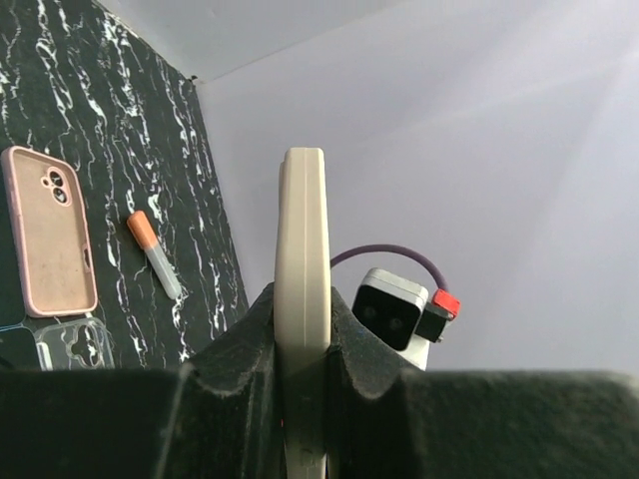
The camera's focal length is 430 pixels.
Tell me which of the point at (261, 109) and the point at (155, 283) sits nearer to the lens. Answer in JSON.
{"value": "point at (155, 283)"}
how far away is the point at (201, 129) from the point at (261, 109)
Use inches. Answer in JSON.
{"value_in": 5.0}
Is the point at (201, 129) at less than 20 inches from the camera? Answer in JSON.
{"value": false}
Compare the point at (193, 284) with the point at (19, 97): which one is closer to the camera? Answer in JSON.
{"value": "point at (19, 97)"}
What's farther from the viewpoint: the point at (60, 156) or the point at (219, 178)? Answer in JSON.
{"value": "point at (219, 178)"}
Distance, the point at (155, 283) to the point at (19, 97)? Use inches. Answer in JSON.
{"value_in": 9.5}
